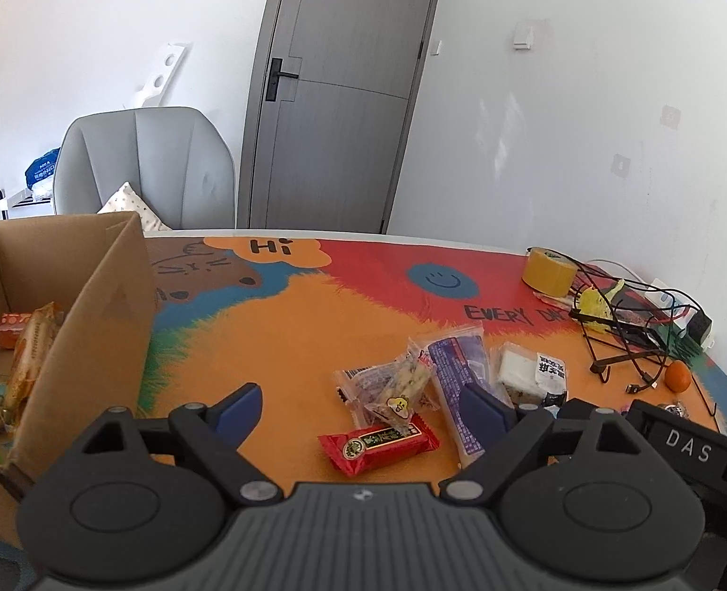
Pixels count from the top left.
dist the grey chair near 145,165 to the red bar near 379,447? [m] Digits only.
Answer: 0.83
Which lies at a shorter distance from the camera: the red bar near 379,447 or the grey chair near 145,165?
Answer: red bar
I'd like the distance from the camera to the cardboard box near 103,328. [m] Digits only.
Answer: 0.13
I want the one farther from the camera, pixel 595,339 or the long purple pack near 459,373.
Answer: pixel 595,339
